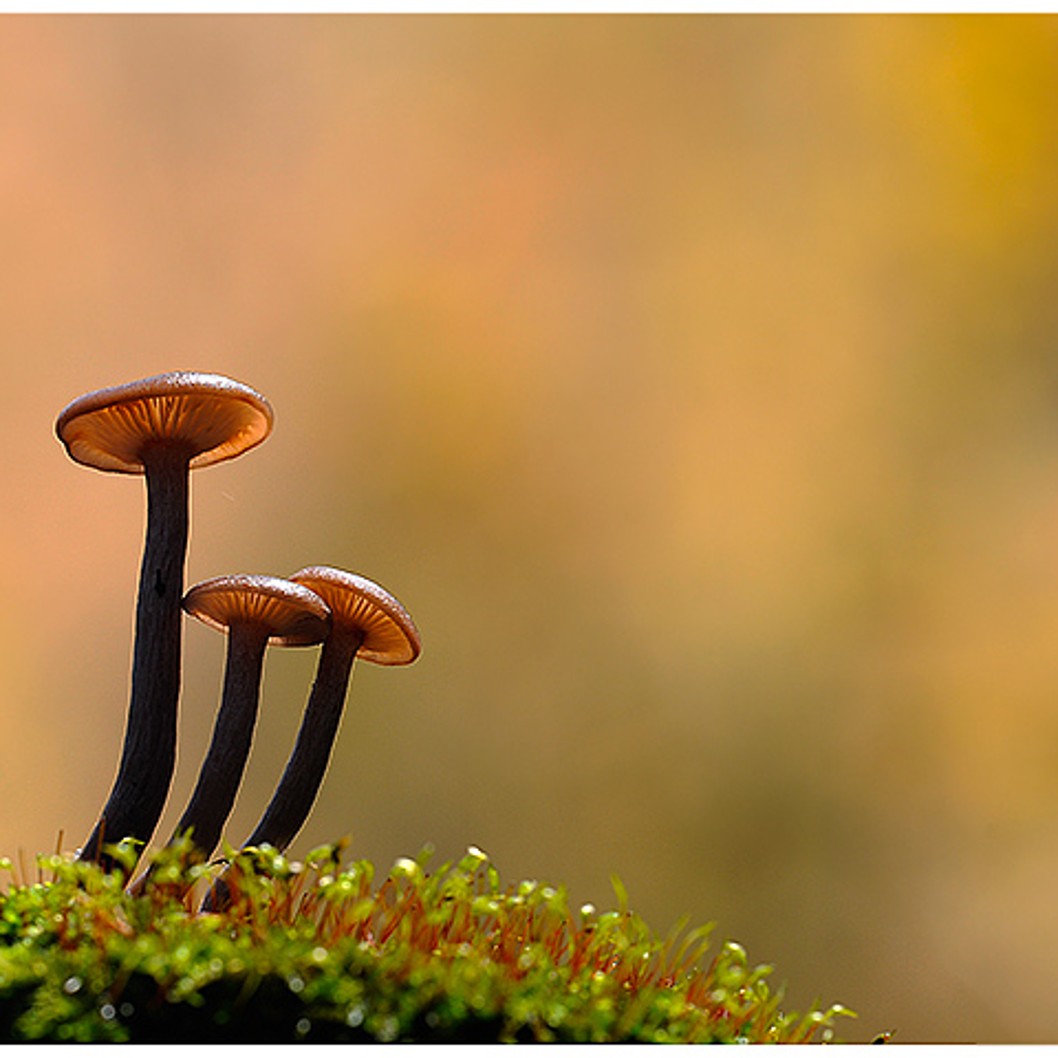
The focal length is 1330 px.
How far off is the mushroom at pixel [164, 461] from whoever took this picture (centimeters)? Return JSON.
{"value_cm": 16}
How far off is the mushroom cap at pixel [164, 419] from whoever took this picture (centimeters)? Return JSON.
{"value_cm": 15}
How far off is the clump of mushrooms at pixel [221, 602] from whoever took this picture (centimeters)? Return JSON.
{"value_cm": 15}
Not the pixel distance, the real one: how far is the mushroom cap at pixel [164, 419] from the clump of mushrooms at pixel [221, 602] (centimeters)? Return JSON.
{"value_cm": 2}
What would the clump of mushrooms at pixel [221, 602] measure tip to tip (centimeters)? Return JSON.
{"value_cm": 6}
